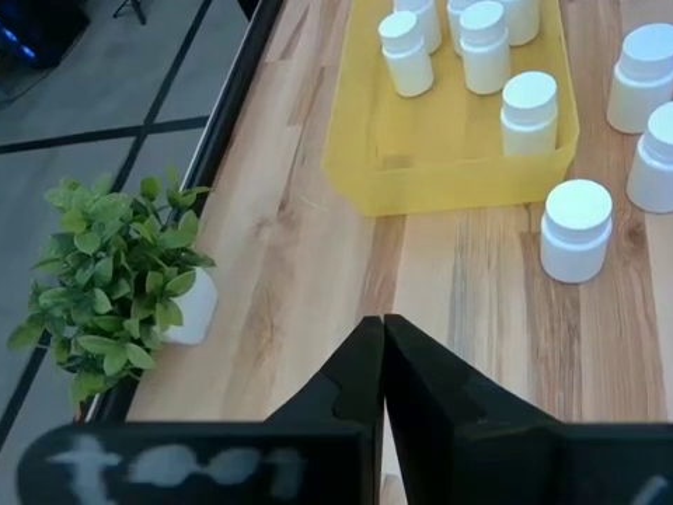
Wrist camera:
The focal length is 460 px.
> To move the small plant at pixel x=119, y=261 onto the spot of the bottle cap at pixel x=655, y=41 by the shortest path, which way does it go in the image, right or left?
A) left
B) right
B)
> When the small plant at pixel x=119, y=261 is pulled away from the bottle cap at pixel x=655, y=41, which side of the small plant at pixel x=119, y=261 goes last, right or left?
A) left
B) right
B)
